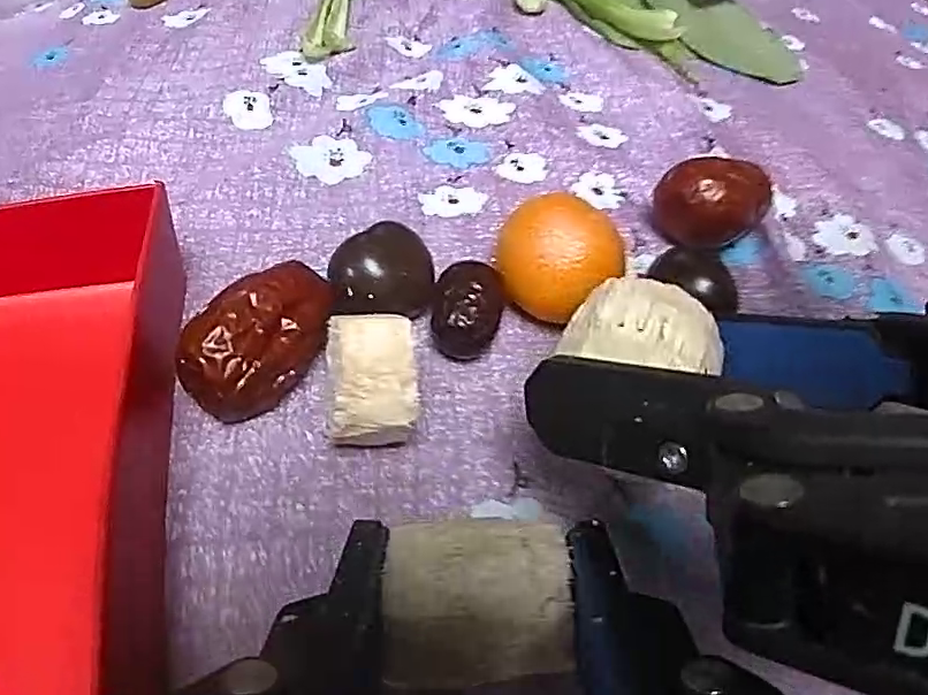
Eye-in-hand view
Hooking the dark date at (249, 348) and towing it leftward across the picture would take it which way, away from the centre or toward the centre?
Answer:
Away from the centre
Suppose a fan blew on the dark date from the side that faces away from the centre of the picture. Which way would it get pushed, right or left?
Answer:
Right
